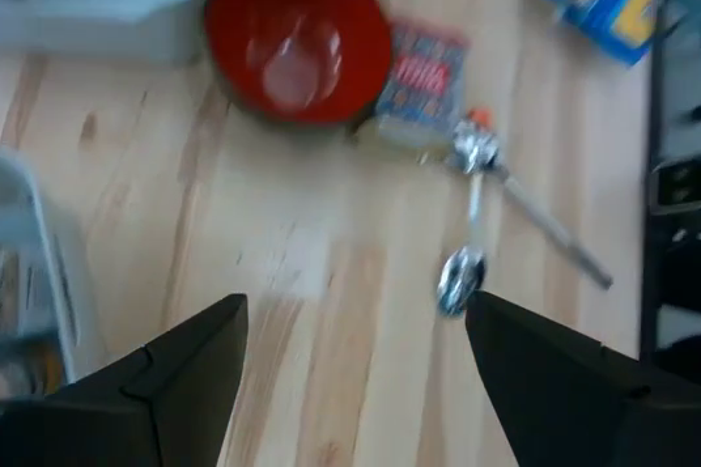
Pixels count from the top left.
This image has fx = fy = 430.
To point the jaws dead-on at the red bowl near 296,55, how much should they move horizontally and vertically in the gripper's own frame? (in centimeters) Just the number. Count right and up as positive.
Answer: -2.7, 7.2
What forward advance puts the fingertips level with the red bowl near 296,55? (in centimeters) Just the number.
Answer: 20.5
